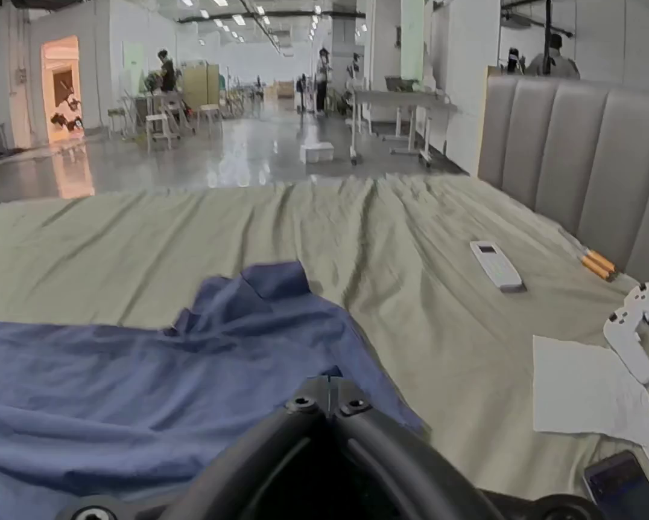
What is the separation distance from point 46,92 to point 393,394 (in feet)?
27.691

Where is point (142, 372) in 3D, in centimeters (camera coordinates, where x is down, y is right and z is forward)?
(13.0, -20.4, 34.0)

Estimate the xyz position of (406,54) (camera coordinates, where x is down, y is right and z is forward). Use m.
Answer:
(-2.574, 1.038, 3.720)

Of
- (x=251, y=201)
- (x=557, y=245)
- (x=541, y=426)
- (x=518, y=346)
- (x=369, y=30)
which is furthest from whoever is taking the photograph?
(x=369, y=30)

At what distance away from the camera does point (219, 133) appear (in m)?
5.016

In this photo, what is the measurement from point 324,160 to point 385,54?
10.316 ft

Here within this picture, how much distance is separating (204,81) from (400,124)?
3.956 m

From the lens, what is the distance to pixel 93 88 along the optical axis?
17.414 ft

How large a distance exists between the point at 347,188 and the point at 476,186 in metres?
0.387

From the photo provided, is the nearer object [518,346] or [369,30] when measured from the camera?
[518,346]

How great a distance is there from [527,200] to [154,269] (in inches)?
34.20

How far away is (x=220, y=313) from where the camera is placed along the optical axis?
0.414 metres

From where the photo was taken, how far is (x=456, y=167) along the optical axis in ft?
10.151

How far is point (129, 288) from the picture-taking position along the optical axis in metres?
0.485

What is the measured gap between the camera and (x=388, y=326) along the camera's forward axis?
1.397ft

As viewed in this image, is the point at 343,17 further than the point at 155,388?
Yes

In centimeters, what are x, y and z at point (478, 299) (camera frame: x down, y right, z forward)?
(6.1, 22.5, 46.8)

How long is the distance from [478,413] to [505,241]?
433 millimetres

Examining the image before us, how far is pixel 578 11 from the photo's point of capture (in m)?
4.972

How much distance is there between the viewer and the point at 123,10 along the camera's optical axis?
196.66 inches

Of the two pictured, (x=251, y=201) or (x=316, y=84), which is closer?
(x=251, y=201)

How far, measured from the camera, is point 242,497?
5.7cm

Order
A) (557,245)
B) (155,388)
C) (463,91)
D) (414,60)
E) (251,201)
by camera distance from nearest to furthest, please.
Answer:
(155,388) < (557,245) < (251,201) < (463,91) < (414,60)
